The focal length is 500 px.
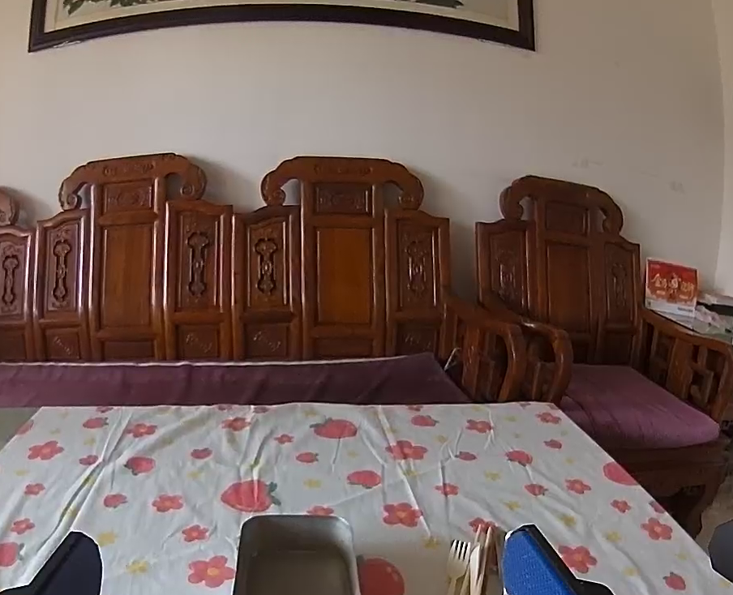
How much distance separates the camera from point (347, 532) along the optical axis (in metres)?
0.506

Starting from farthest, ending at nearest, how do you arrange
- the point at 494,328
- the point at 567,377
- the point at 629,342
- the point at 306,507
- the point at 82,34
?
the point at 629,342, the point at 82,34, the point at 494,328, the point at 567,377, the point at 306,507

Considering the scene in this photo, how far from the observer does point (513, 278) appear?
1686 mm

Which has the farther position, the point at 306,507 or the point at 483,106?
the point at 483,106

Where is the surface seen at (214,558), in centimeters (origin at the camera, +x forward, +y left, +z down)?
(49.7, 17.2, 29.8)

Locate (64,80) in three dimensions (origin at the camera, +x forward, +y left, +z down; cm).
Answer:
(142.9, 101.9, -83.6)

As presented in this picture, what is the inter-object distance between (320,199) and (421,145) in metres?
0.398

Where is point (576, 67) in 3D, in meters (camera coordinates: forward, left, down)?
(1.672, -0.819, -0.916)

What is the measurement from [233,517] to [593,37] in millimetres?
2045

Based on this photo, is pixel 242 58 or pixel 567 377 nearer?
pixel 567 377

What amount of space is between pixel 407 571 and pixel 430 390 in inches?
33.02

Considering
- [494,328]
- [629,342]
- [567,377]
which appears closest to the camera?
[567,377]

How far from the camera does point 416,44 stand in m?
1.589

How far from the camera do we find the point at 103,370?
1.355 m

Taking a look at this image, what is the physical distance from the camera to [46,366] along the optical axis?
1.371 metres

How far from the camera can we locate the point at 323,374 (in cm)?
141.7

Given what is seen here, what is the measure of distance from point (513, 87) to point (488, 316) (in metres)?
0.935

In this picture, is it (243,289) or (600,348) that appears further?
(600,348)

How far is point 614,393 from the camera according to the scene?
1.362 m

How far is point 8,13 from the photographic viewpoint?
1326 mm

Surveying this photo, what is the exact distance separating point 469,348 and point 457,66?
3.266ft

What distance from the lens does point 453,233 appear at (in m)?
1.710

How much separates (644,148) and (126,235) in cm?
197.1
